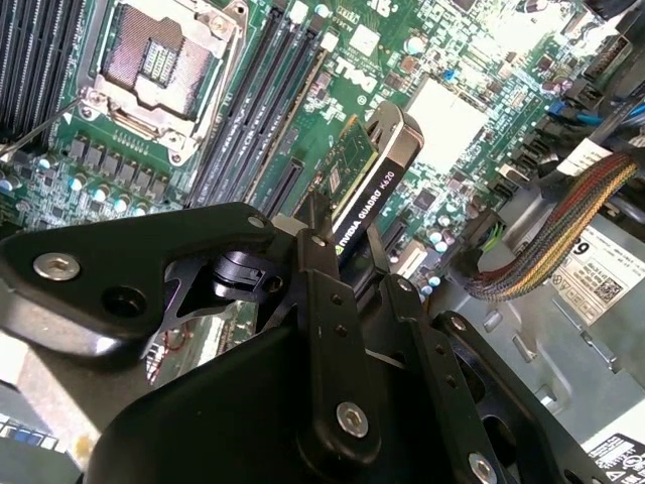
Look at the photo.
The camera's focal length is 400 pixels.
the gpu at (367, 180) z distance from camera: 0.137 m
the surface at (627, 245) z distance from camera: 0.191 m
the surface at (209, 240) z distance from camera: 0.093 m
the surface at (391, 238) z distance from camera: 0.270 m
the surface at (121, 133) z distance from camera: 0.241 m
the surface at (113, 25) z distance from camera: 0.213 m
